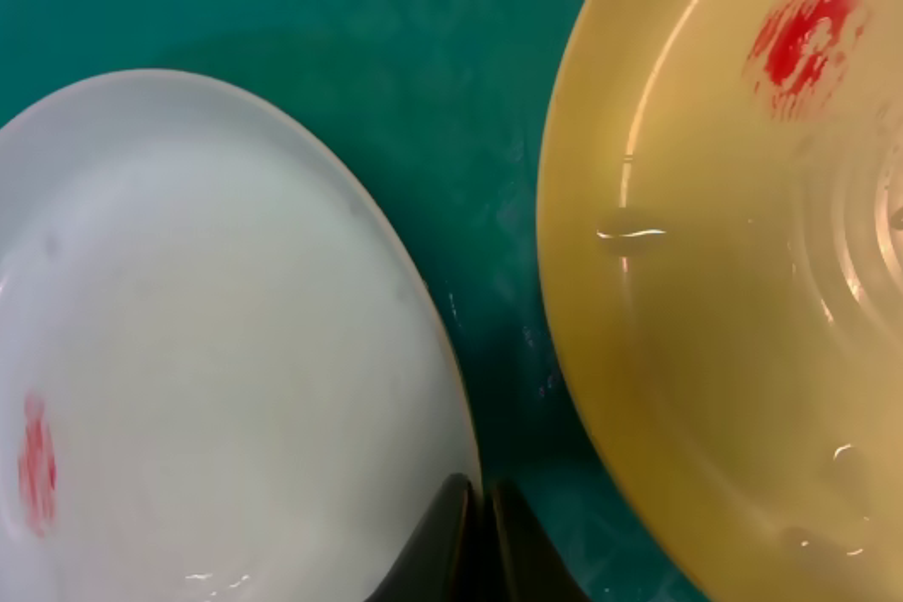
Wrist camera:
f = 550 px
Which side of the fingers is the yellow-green plate at pixel (823, 306) on, and how far over in inches? Digits only. Positive means right.
Answer:
2.7
How much approach distance remains between the fingertips and the yellow-green plate at pixel (823, 306) in inches? Digits only.
Answer:
1.1
in my own camera frame should I move up or down so I'm pointing straight at the yellow-green plate at pixel (823, 306)
Answer:
up
